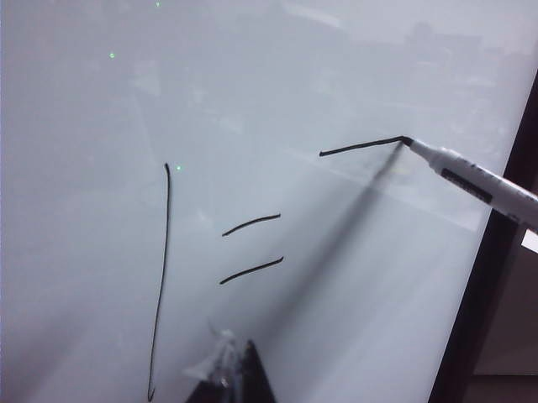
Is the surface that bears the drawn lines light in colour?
Yes, it is light.

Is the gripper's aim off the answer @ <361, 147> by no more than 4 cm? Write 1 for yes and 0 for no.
0

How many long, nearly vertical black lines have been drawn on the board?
There is one such line.

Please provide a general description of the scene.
A white marker with a dark tip is drawing on a glossy, pale board. The board bears a long, nearly vertical black line, two short parallel strokes resembling an equals sign, and another stroke ending at the marker's tip. A dark frame runs along the right side of the board, and a blurry dark and pale object appears at the bottom of the view.

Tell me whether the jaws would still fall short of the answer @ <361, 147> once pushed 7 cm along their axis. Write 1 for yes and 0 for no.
1

